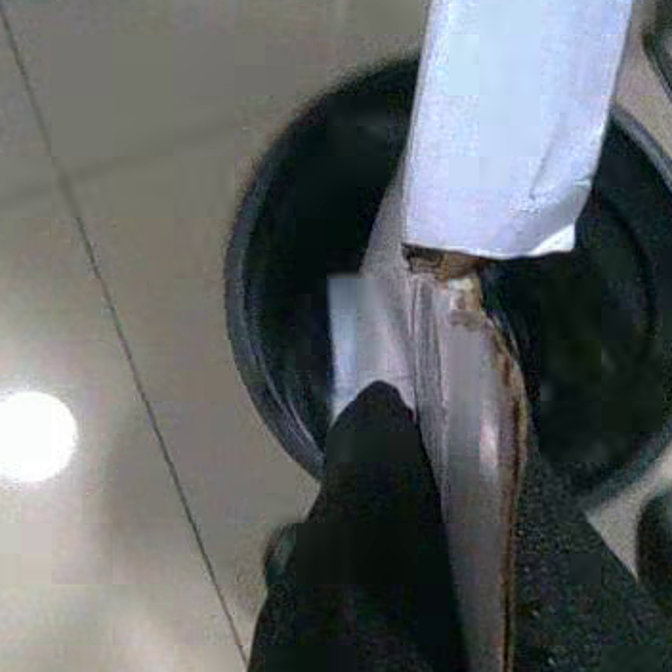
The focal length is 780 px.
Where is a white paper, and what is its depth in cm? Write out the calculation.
Pixel: (529, 16)
Endpoints: (420, 72), (607, 108)
Size in pixels = sqrt((607 - 420)^2 + (108 - 72)^2) = 190 px
Real size ≈ 1.9 cm
Depth = focal length * real size / size in pixels = 780 * 1.9 / 190 = 7.8 cm
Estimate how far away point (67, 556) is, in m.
0.609
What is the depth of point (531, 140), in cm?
7.7
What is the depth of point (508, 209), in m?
0.078
